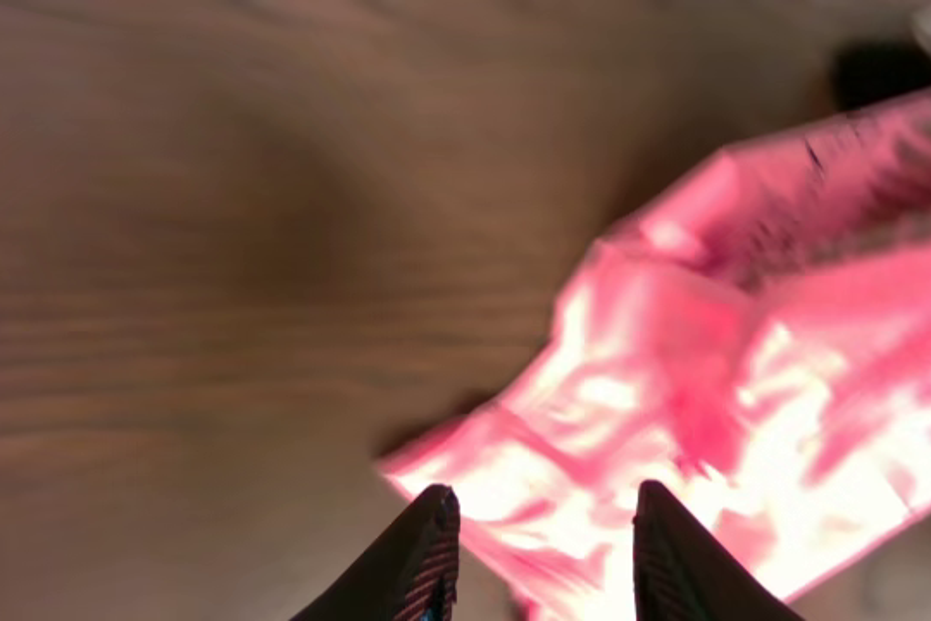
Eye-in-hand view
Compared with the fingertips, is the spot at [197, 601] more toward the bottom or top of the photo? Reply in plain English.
The spot at [197, 601] is nearer the bottom of the photo than the fingertips.
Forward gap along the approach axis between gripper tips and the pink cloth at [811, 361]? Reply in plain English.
The pink cloth at [811, 361]: 143 mm.
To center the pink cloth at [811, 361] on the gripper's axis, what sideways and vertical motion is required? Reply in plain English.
It's 124 mm right and 57 mm down.
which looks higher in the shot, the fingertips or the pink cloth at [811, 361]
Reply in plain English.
In the shot, the pink cloth at [811, 361] appears higher than the fingertips.
